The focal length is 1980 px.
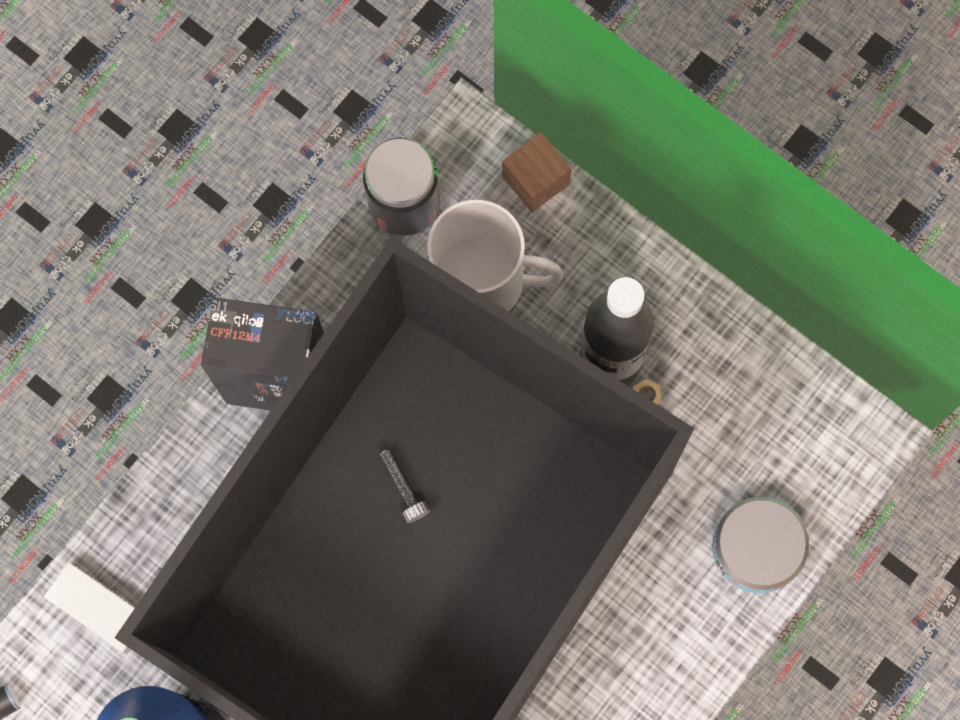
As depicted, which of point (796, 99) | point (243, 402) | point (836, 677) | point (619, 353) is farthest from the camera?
point (796, 99)

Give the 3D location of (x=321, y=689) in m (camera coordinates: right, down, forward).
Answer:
(-0.144, 0.299, 1.790)

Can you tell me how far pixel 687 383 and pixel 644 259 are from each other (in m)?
0.127

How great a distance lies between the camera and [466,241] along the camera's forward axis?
1.883 metres

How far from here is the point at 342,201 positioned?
287.8 centimetres

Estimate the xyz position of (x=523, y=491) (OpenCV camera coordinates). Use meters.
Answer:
(0.040, 0.122, 1.829)

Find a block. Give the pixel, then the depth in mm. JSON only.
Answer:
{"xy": [90, 603], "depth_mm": 1789}

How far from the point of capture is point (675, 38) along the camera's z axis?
9.611ft

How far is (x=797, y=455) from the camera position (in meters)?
1.837

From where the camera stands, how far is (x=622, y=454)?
72.29 inches

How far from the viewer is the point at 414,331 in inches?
73.43

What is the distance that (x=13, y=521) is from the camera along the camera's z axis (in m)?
2.777

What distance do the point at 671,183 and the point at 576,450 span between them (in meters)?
0.312

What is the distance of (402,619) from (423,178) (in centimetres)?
40.3

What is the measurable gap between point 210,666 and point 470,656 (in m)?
0.237

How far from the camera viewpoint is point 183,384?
9.247 ft

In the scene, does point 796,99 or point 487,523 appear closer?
point 487,523

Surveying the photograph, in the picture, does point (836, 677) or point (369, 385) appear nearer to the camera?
point (369, 385)
